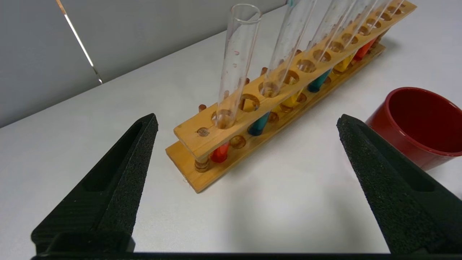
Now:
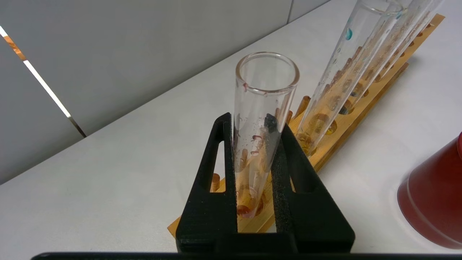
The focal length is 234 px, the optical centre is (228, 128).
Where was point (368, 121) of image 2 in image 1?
[340, 91]
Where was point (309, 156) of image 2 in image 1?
[273, 97]
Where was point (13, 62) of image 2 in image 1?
[56, 12]
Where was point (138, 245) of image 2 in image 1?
hidden
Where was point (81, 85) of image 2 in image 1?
[103, 38]
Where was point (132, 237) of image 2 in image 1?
hidden
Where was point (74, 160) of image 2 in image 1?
[94, 99]
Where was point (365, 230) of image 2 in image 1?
[318, 168]
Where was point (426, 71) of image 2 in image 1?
[402, 55]
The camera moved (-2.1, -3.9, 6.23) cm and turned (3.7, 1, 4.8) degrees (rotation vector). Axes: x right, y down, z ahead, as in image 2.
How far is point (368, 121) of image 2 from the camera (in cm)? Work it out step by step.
In image 1: (340, 91)
Lens distortion: small
Without the rotation = (340, 91) rotated by (-3.7, -1, -4.8) degrees = (331, 98)
Disparity in x = 331 - 368 = -37 px
Pixels from centre = 331 - 228 = 103 px
Depth = (focal length × move right - pixels from centre × move ahead) / disparity = (234 × (-2.1) - 103 × 6.23) / (-37) = (-491.4 - 641.69) / (-37) = -1133.09 / (-37) = 30.6 cm
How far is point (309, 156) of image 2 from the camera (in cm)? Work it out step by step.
In image 1: (273, 97)
Lens distortion: small
Without the rotation = (273, 97) rotated by (-3.7, -1, -4.8) degrees = (266, 109)
Disparity in y = 109 - 156 = -47 px
Pixels from centre = 109 - 128 = -19 px
Depth = (focal length × move down - pixels from centre × move ahead) / disparity = (234 × (-3.9) - (-19) × 6.23) / (-47) = (-912.6 - (-118.37)) / (-47) = -794.23 / (-47) = 16.9 cm
